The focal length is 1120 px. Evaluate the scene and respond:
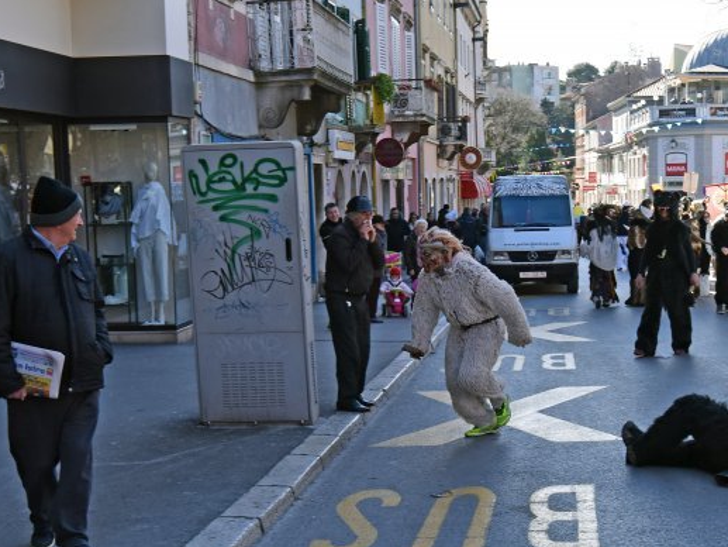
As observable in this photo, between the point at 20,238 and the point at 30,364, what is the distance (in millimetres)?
606

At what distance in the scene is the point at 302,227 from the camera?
872 cm

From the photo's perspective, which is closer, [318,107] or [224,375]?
[224,375]

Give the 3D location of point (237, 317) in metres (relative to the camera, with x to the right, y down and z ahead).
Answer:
(-0.99, 0.35, 8.74)

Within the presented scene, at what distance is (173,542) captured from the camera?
228 inches

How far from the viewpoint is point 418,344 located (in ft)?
28.0

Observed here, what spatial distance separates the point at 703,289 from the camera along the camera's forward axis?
20.7 metres

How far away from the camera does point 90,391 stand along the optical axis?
5.39 m

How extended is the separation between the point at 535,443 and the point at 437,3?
40133 millimetres

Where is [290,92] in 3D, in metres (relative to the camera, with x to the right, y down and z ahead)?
(-1.23, -3.04, 18.74)

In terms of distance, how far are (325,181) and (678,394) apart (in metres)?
14.5

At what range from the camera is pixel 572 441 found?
27.3ft

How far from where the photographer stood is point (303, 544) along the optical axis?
19.9 ft

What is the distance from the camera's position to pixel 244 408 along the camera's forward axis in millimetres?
8805

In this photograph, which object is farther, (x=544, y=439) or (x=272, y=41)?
(x=272, y=41)

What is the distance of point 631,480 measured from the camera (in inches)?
281

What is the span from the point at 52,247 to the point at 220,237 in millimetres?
3463

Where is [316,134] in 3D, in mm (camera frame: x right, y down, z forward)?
(-945, -2737, 22036)

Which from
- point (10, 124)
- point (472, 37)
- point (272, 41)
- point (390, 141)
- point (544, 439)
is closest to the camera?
point (544, 439)

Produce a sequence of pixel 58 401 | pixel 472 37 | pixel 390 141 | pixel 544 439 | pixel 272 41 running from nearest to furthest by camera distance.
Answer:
1. pixel 58 401
2. pixel 544 439
3. pixel 272 41
4. pixel 390 141
5. pixel 472 37

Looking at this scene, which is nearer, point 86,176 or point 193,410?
point 193,410

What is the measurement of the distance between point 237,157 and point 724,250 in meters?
11.2

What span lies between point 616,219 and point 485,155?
37187 mm
